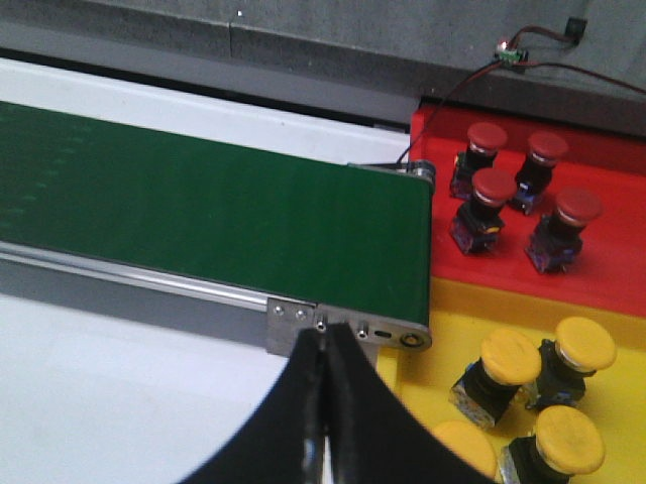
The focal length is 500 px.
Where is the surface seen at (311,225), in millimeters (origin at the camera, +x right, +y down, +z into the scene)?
(-6, -4, 385)

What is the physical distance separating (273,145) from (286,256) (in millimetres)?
232

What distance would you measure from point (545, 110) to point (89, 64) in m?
0.547

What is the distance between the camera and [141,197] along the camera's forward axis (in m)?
0.388

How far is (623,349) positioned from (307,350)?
41.1 cm

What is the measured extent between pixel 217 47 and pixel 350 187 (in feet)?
0.854

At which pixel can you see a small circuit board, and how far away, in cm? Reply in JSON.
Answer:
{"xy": [514, 52], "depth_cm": 52.1}

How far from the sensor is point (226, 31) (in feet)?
1.785

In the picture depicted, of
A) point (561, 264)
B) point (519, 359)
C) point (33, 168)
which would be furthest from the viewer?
point (561, 264)

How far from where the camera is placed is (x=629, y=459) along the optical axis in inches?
13.82

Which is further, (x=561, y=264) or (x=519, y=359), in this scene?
(x=561, y=264)

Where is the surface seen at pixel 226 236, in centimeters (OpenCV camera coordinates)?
(-6.9, 0.4, 36.9)

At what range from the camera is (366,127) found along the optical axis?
600 mm

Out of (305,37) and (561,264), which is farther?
(305,37)

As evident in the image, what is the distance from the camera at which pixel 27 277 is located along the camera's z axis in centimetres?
41.4

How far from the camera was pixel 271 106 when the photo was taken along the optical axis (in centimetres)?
62.3

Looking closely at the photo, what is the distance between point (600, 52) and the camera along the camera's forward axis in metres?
0.572

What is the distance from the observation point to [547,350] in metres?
0.358
